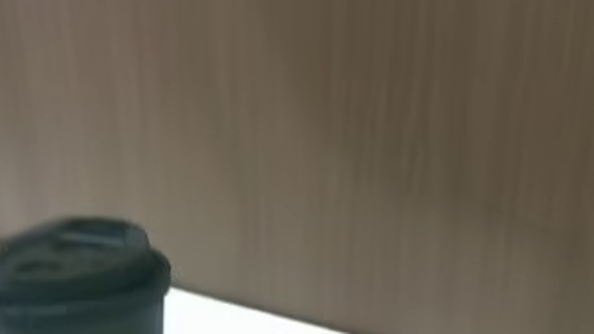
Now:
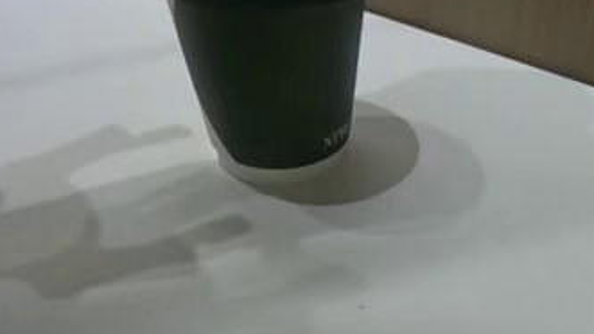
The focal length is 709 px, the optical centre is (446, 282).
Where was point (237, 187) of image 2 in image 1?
out of view
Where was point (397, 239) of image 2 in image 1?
out of view
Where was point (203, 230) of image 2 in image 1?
out of view
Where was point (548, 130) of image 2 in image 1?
out of view
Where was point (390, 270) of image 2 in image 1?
out of view
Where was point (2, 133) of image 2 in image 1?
out of view
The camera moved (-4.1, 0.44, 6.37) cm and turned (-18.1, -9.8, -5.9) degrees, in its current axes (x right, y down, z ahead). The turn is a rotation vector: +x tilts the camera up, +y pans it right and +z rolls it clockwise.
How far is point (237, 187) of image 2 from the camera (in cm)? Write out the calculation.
Same point in image 1: out of view, so can't triangulate
Depth by eye ≈ 31.9 cm
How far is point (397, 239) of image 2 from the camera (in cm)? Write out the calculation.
Same point in image 1: out of view, so can't triangulate
Depth by eye ≈ 30.4 cm
